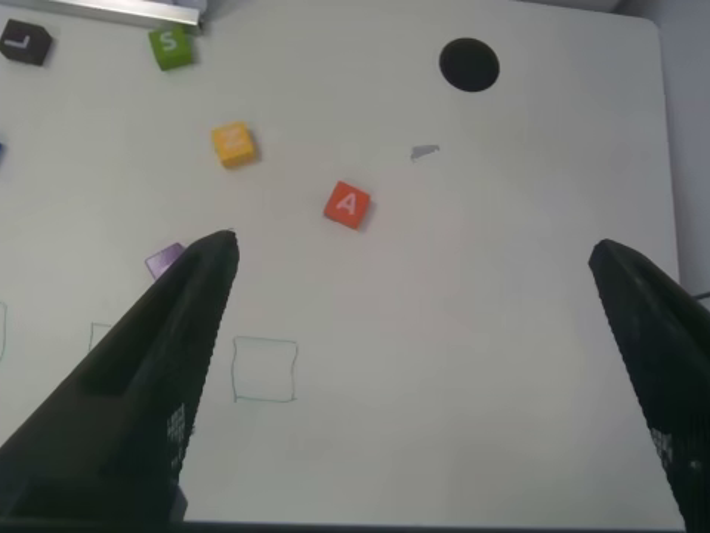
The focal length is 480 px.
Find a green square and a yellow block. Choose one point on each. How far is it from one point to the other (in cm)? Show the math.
Green square: at (170, 46), depth ≈ 41.3 cm
Yellow block: at (234, 142), depth ≈ 40.2 cm
Gap across the image ≈ 10.5 cm
Depth gap = 41.3 - 40.2 = 1.1 cm
Distance = sqrt(gap across the image^2 + depth gap^2) = sqrt(10.5^2 + 1.1^2) = 10.6 cm
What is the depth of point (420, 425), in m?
0.38
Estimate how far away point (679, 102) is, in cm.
46.2
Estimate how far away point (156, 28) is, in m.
0.43
